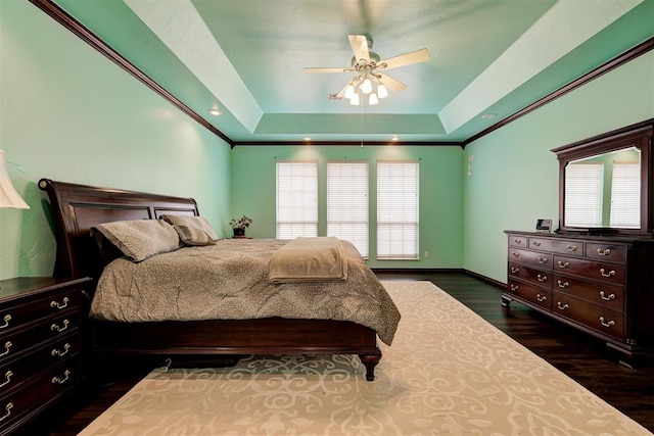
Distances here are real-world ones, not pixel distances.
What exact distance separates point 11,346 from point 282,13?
2.98 metres

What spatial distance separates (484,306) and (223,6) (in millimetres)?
4378

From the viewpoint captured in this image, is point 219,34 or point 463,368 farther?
point 219,34

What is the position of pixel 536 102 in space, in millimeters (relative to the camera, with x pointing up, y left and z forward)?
(1553, -2825, 3682)

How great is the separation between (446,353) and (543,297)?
4.92 feet

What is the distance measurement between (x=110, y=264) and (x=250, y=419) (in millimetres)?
1460

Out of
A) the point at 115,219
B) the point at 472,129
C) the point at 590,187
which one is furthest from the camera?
the point at 472,129

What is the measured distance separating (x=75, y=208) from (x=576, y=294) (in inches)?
171

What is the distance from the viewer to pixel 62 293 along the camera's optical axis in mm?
1628

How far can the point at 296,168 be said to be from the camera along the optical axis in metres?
5.71

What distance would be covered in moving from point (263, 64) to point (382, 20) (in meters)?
1.51

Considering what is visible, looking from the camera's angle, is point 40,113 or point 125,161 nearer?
point 40,113

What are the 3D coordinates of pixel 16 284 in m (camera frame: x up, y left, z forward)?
(-0.38, 1.79, 1.58)

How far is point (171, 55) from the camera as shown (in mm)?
2607

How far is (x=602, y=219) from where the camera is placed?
272 cm

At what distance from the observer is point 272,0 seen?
2.35 m

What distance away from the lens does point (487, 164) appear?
16.1 ft

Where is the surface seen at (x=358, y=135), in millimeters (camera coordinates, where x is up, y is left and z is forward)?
(1569, -591, 5188)

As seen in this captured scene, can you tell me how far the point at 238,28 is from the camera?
8.79ft

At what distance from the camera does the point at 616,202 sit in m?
2.58

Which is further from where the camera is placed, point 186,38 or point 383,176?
point 383,176

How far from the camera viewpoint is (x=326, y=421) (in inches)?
62.6

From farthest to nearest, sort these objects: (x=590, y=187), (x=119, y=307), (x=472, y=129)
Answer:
1. (x=472, y=129)
2. (x=590, y=187)
3. (x=119, y=307)
